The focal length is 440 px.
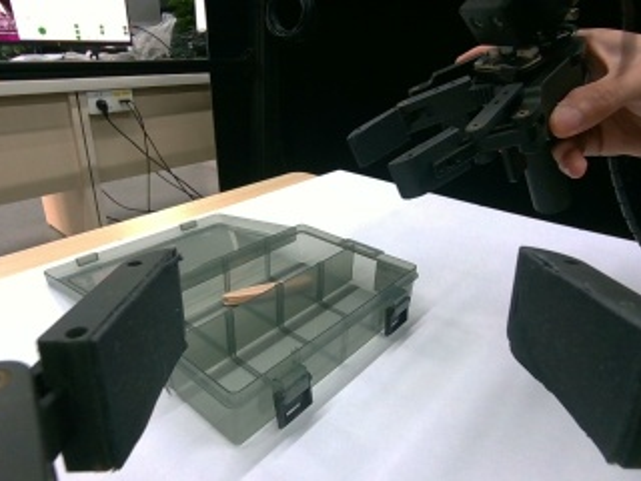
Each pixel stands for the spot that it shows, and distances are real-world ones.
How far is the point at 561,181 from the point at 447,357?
146mm

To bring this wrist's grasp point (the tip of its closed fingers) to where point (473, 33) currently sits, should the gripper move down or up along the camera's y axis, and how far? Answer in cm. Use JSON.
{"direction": "up", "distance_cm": 13.5}

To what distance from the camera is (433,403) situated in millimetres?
281

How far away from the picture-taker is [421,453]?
0.807ft

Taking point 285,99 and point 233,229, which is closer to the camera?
point 233,229

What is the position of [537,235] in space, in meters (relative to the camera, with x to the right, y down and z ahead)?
(0.276, -0.006, 0.556)

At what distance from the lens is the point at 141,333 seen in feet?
0.222

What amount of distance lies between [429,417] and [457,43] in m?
0.766

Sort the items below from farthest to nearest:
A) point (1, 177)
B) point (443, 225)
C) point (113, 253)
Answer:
point (1, 177) → point (443, 225) → point (113, 253)

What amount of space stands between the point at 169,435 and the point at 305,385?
8.4 centimetres

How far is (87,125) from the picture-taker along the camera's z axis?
104.7 centimetres

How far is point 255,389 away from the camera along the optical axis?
9.22 inches

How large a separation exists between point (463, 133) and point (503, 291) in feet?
0.805

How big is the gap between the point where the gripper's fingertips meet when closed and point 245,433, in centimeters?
17.3

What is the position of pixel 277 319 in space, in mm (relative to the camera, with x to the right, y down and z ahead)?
(-34, 62, 340)

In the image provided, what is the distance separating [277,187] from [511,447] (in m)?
0.557

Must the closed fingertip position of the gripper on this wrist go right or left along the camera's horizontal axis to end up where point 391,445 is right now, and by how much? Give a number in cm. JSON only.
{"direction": "right", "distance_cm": 3.3}

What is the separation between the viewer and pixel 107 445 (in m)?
0.059

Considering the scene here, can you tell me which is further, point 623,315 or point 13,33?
point 13,33

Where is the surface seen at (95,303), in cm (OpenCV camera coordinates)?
(-3.4, 1.0, 6.5)

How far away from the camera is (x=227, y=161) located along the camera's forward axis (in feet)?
3.847

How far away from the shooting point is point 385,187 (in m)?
0.727

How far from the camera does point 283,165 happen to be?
1135 mm

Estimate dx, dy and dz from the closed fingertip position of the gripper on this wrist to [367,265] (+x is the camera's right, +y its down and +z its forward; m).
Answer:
(0.034, 0.015, 0.274)

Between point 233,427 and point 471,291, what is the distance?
267 millimetres

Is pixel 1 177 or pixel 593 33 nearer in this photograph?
pixel 593 33

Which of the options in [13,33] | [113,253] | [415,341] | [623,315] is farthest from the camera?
[13,33]
